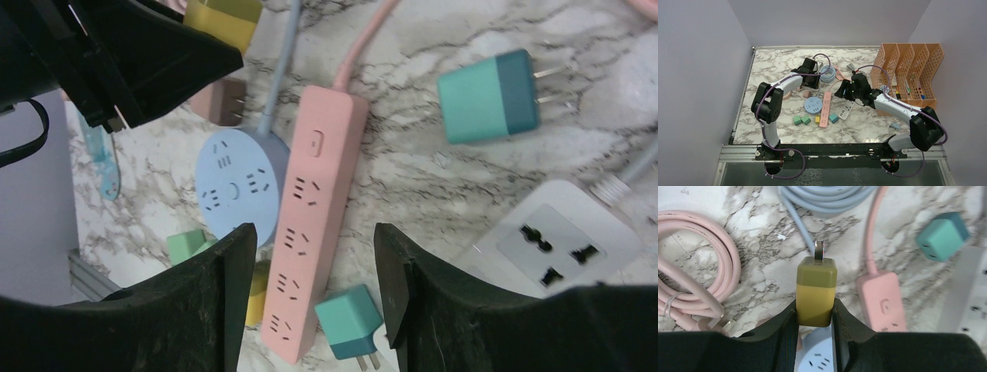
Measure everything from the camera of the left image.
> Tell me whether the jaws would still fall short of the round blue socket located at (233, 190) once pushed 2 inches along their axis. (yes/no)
yes
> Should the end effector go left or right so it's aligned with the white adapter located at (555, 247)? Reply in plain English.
Right.
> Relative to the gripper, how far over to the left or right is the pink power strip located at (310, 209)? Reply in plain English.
Roughly 0.3 inches to the left for the pink power strip located at (310, 209).
